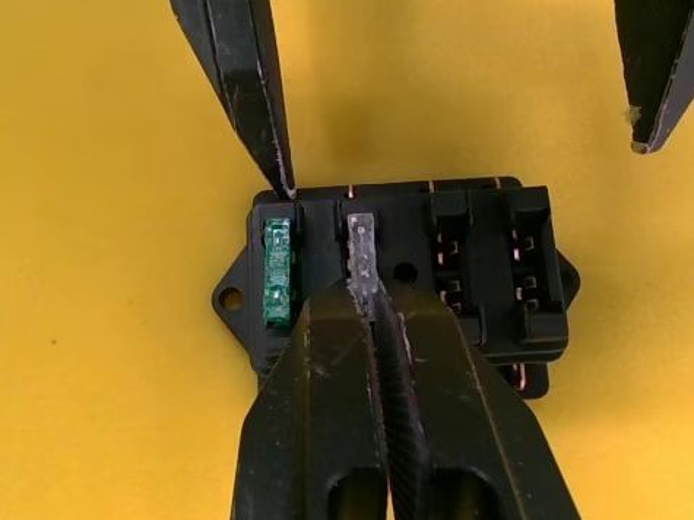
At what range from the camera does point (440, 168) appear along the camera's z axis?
0.140m

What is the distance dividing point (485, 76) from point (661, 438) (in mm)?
94

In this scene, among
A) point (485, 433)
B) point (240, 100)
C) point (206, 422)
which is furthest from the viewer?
point (206, 422)

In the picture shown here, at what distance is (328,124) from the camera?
0.140 meters

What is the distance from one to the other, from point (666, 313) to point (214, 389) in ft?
0.348

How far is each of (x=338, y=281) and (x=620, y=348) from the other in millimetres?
73

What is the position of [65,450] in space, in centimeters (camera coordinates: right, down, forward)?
(-6.1, 4.2, 12.0)

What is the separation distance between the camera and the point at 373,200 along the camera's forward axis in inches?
4.49

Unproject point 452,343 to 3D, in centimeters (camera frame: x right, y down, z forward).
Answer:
(1.3, 1.1, 7.4)

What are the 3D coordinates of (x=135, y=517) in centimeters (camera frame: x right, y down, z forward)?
(-4.5, 5.5, 11.9)

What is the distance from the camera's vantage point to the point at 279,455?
0.197ft

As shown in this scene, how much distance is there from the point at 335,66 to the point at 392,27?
0.019 meters

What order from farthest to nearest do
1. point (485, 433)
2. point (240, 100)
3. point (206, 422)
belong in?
1. point (206, 422)
2. point (240, 100)
3. point (485, 433)

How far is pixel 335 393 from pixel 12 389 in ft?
0.306

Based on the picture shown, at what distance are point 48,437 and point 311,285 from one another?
0.067 metres

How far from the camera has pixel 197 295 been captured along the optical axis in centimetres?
12.9

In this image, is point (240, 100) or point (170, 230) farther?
point (170, 230)

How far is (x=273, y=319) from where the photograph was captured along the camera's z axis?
0.354ft

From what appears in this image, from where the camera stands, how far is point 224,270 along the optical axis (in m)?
0.130

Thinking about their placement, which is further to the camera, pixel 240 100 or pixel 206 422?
pixel 206 422

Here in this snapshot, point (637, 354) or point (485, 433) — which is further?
point (637, 354)

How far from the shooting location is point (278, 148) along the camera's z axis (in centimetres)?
11.0

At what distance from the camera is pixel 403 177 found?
140 mm
